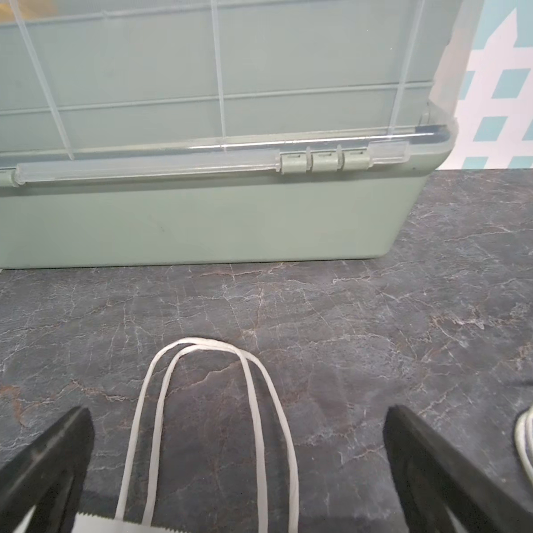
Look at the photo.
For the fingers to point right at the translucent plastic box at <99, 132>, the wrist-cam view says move up.
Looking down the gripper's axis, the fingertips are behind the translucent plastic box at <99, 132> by 155 mm.
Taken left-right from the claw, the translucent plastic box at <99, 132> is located 90 mm left.
